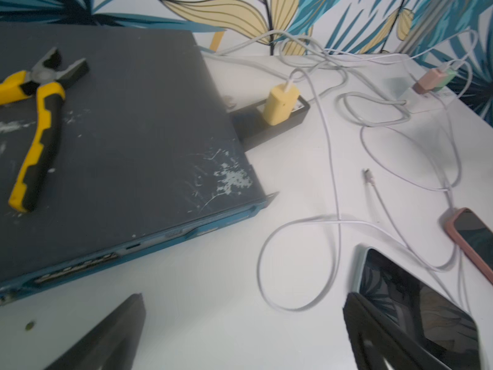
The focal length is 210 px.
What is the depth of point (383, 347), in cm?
7.0
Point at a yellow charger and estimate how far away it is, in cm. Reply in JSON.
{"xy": [280, 104], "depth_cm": 28.0}
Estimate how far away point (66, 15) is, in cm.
30.1
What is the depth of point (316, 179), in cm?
31.7
